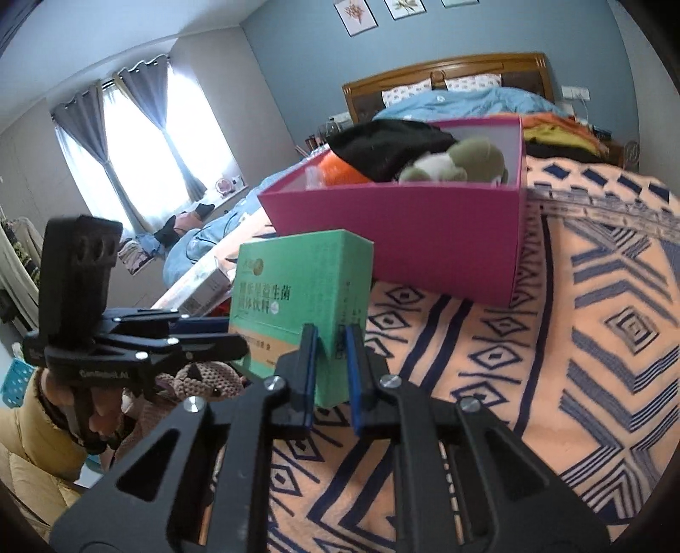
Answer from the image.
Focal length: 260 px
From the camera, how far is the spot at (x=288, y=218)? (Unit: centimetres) approx. 30.5 centimetres
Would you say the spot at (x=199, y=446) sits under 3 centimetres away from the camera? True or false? false
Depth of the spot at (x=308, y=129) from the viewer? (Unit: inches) approx. 103.1 inches
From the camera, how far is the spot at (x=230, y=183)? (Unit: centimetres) approx. 252.4 centimetres
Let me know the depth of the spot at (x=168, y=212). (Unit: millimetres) approx. 2199 millimetres
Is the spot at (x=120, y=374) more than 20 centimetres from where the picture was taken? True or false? false
